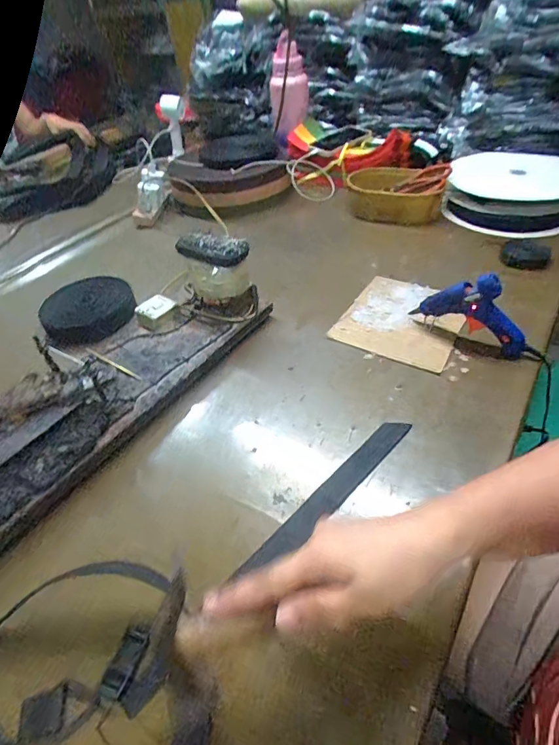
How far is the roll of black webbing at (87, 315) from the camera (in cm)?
66.3
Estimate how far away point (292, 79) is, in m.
0.973
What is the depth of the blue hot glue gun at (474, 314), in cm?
54.0
